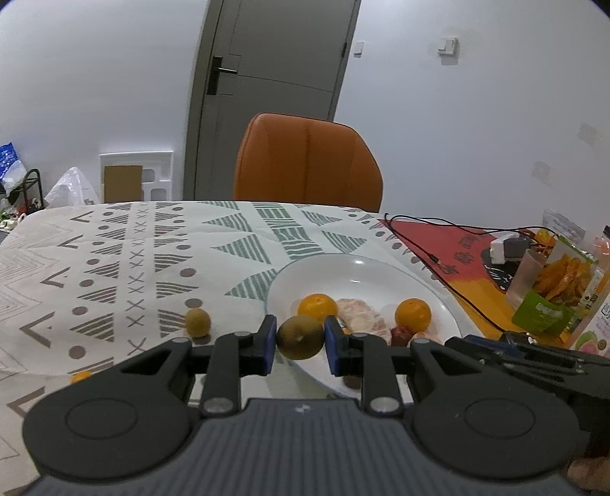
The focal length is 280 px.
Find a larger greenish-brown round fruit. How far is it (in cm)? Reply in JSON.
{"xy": [300, 337], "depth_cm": 12.4}
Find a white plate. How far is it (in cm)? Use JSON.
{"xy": [366, 267], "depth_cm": 34.7}
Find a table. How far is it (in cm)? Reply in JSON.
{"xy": [114, 244], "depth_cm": 33.0}
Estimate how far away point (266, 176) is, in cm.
71.9
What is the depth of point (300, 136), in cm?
78.4
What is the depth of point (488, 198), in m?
0.80
